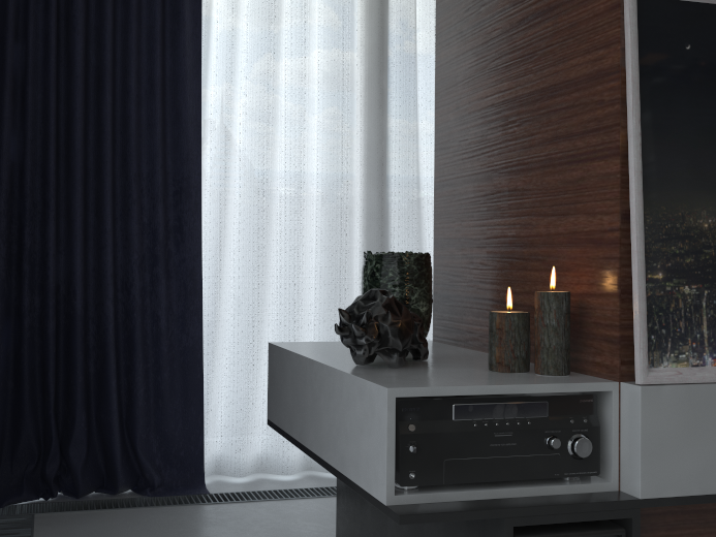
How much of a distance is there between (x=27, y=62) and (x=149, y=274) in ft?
2.36

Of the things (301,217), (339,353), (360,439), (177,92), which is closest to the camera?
(360,439)

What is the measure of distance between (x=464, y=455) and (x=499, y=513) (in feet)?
0.35

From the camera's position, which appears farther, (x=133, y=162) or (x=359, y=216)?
(x=359, y=216)

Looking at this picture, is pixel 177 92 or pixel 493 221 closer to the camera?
pixel 493 221

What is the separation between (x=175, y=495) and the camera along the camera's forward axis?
8.88 feet

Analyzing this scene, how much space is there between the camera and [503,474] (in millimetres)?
1551

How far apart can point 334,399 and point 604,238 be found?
1.89ft

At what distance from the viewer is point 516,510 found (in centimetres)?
149

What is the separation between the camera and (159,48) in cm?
271

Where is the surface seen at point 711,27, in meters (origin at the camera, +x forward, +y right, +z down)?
(1.66, 0.63, -0.43)

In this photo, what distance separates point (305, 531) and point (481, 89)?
47.8 inches

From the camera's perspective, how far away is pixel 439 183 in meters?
2.33

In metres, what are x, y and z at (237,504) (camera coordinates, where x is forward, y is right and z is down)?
(2.65, -0.35, 0.68)

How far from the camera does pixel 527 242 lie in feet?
6.27

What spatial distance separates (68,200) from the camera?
2.66m

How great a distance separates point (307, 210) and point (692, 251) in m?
1.57

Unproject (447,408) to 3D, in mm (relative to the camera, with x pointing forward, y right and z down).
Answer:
(1527, 147, 230)

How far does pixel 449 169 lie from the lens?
7.45ft

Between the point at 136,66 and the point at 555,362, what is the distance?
1.65m

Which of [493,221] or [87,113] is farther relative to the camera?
[87,113]

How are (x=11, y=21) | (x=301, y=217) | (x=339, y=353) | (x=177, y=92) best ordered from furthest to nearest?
(x=301, y=217)
(x=177, y=92)
(x=11, y=21)
(x=339, y=353)

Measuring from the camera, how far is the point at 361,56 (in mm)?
3088
